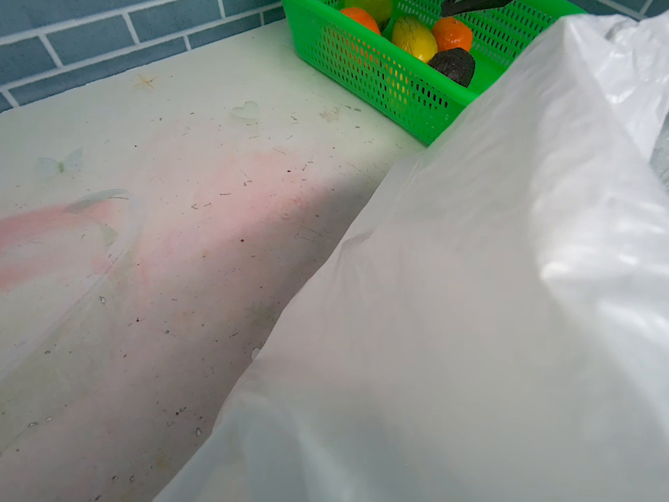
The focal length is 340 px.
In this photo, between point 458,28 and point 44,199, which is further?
point 458,28

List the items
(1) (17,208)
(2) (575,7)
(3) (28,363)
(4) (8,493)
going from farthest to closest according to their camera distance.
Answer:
(2) (575,7)
(1) (17,208)
(3) (28,363)
(4) (8,493)

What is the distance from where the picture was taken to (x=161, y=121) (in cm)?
41.0

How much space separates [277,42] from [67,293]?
396 millimetres

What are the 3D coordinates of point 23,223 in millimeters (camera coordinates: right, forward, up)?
(-273, 336, 23)

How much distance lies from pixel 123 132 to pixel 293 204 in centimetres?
20.7

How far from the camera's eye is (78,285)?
0.304m

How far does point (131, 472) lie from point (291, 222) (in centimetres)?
21.0

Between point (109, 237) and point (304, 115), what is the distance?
0.235 metres

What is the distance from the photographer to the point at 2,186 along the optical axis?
357 mm

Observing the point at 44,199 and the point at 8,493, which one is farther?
the point at 44,199

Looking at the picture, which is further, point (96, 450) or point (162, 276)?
point (162, 276)

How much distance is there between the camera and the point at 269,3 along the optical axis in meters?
0.553

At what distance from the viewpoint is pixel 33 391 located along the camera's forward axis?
26.2 cm

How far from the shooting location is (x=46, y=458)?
24.0 cm

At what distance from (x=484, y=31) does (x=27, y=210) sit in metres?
0.564

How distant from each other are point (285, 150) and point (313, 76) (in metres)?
0.138

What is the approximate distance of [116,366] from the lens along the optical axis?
27.0 centimetres

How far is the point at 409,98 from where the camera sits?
364 mm

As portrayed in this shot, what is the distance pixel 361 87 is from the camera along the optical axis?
0.415 meters

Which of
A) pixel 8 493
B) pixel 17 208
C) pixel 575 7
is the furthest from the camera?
pixel 575 7

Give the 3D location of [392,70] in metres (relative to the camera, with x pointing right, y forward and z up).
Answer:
(0.063, 0.355, 0.176)

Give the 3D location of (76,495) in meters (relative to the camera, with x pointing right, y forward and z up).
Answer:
(-0.159, 0.229, -0.142)
